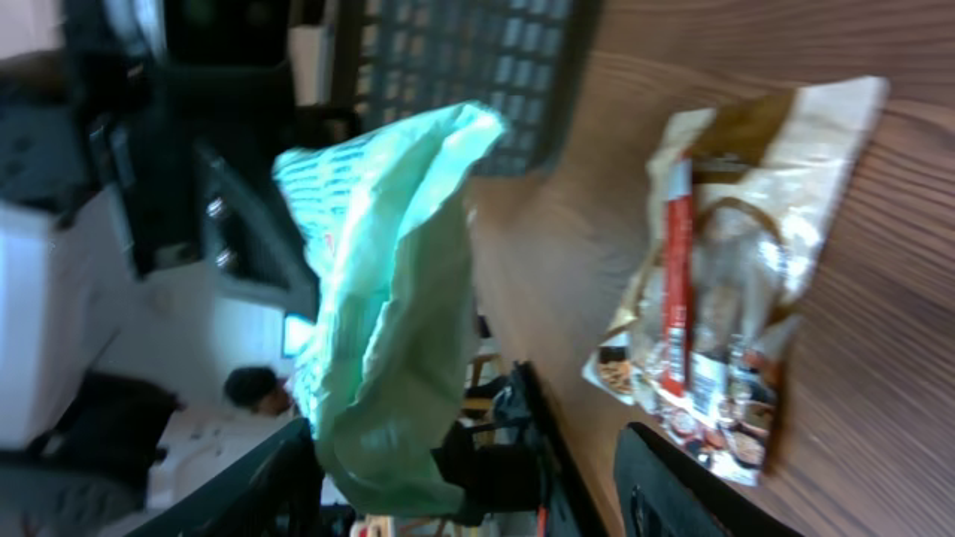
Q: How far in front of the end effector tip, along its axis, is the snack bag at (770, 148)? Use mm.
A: 207mm.
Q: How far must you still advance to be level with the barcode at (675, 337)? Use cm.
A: 18.2cm.
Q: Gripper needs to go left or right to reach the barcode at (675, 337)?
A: Right.
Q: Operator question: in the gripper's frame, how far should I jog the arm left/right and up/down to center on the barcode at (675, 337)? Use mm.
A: 123mm right, 93mm down.
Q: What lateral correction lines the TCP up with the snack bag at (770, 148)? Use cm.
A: 16.8cm right.
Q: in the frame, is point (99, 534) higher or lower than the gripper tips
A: Lower.
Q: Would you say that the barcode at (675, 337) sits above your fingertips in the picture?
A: Yes.
